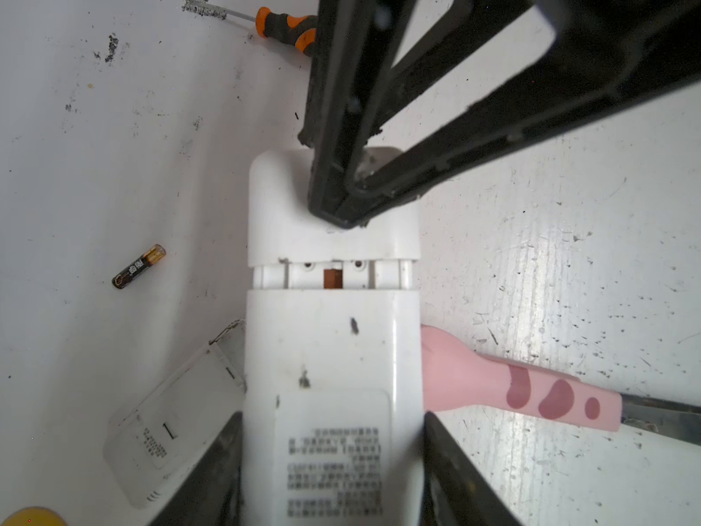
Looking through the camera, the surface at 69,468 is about 21.0 centimeters away.
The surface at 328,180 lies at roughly 7.3 centimeters from the camera.
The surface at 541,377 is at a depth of 17.8 centimeters.
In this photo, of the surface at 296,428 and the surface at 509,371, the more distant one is the surface at 509,371.
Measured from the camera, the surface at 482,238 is 21.8 centimeters away.
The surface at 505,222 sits 21.9 centimeters from the camera.
